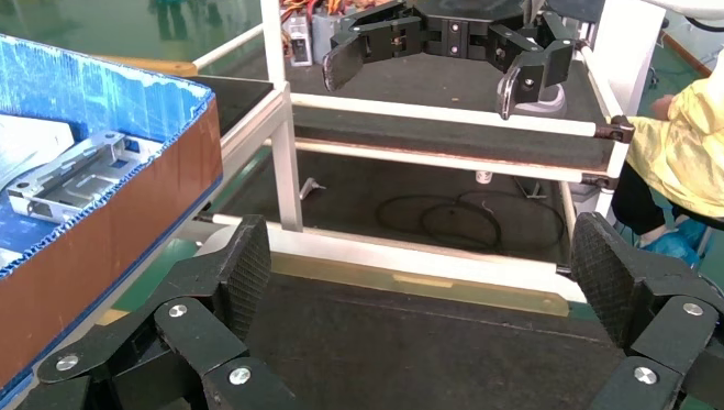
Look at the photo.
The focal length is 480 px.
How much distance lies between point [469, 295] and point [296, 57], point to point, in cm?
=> 114.3 cm
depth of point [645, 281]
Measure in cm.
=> 11.2 cm
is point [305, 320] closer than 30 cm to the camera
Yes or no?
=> no
